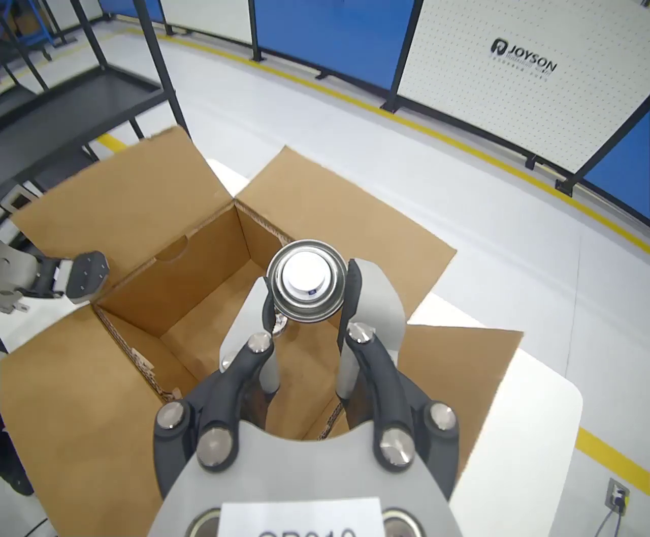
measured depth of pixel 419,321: 0.46 metres
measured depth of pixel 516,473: 0.35 metres
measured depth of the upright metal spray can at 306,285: 0.12 metres
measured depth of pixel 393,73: 1.86 metres
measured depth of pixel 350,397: 0.09 metres
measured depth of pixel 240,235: 0.43 metres
